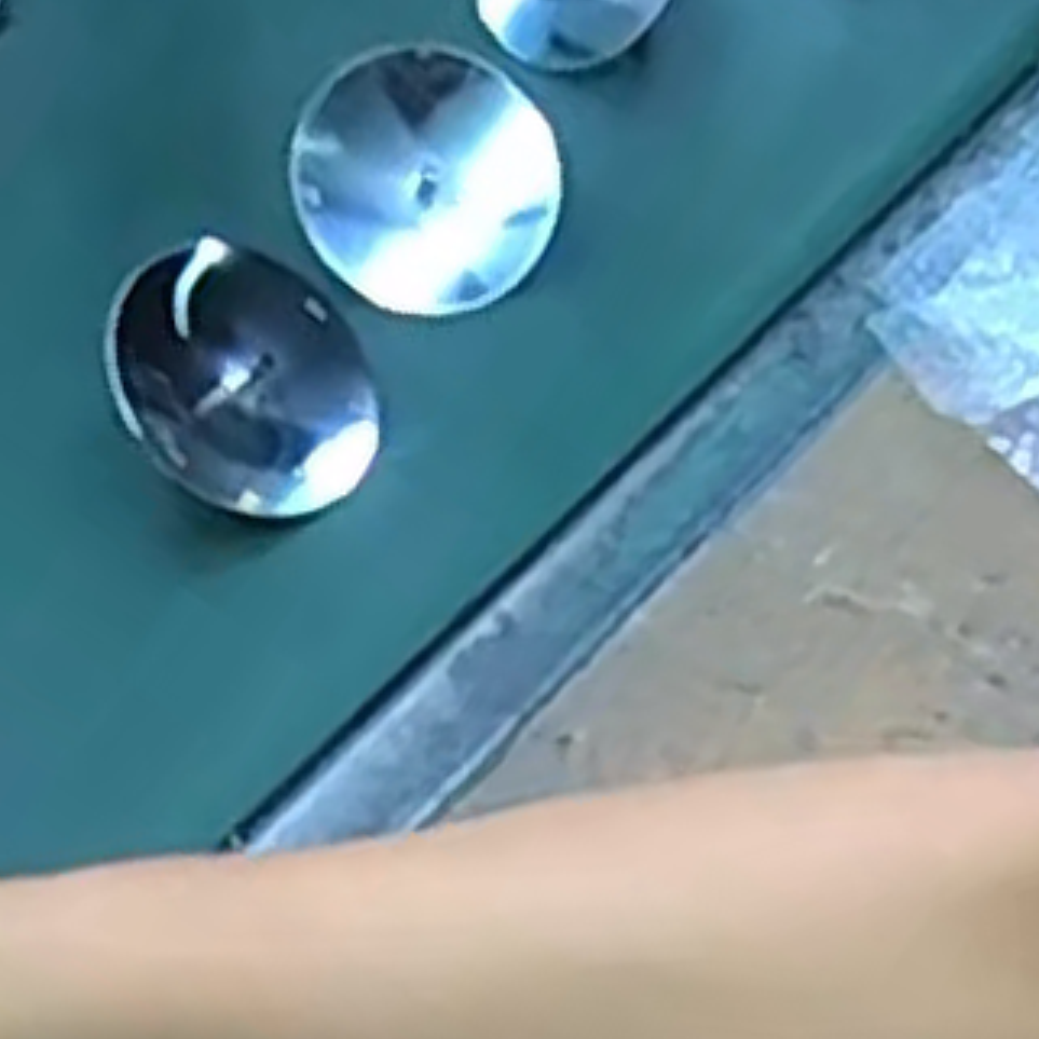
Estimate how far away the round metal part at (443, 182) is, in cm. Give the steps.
Opposite edges: (288, 182), (564, 182)
True span ≈ 9.1 cm
Span in pixels = 564 - 288 = 276 px
Focal length ≈ 2080 px
Distance from the camera = focal length * true span / span in pixels = 2080 * 9.1 / 276 = 68.6 cm
